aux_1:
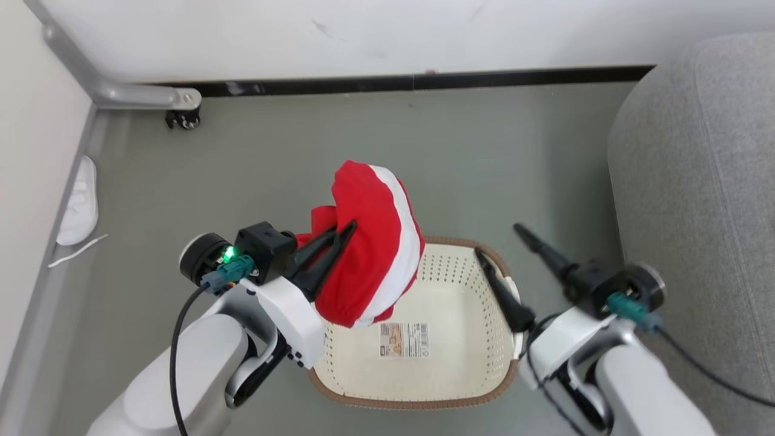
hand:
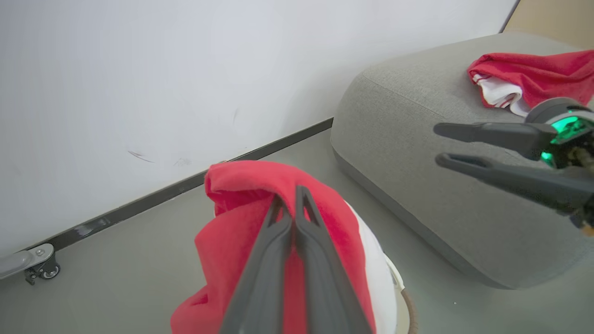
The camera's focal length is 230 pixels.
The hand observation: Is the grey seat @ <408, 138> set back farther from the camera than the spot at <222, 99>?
no
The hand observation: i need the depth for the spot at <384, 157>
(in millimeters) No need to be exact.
530
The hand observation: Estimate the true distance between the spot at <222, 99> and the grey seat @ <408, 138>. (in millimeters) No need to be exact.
456
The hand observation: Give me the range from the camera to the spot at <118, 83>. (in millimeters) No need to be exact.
438
